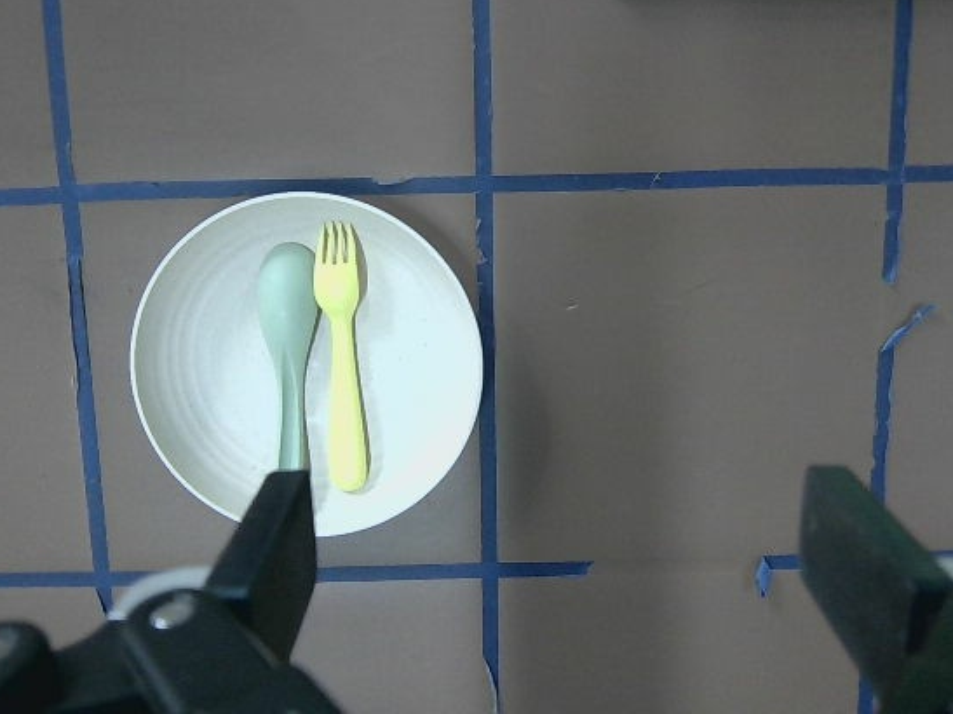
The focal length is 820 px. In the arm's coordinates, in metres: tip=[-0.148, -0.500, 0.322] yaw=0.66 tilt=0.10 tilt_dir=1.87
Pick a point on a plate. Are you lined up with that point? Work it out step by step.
Plate: at (202, 385)
Going straight down, the gripper lands at: (510, 295)
Error right in the picture: about -0.182 m
Error up in the picture: about -0.050 m
Picture right, in the arm's axes = (cos(yaw), sin(yaw)) = (cos(0.66), sin(0.66)) = (0.790, 0.613)
Picture up, in the arm's axes = (-sin(yaw), cos(yaw)) = (-0.613, 0.790)
Move = error right * picture right + error up * picture up = -0.182 * (0.790, 0.613) + (-0.050) * (-0.613, 0.790) = (-0.113, -0.151) m
New position = tip + move = (-0.148, -0.500) + (-0.113, -0.151) = (-0.261, -0.651) m
Length of the move = sqrt((-0.113)^2 + (-0.151)^2) = 0.189 m
Lined up (within 0.02 m)? 0.189 >= 0.02, so no
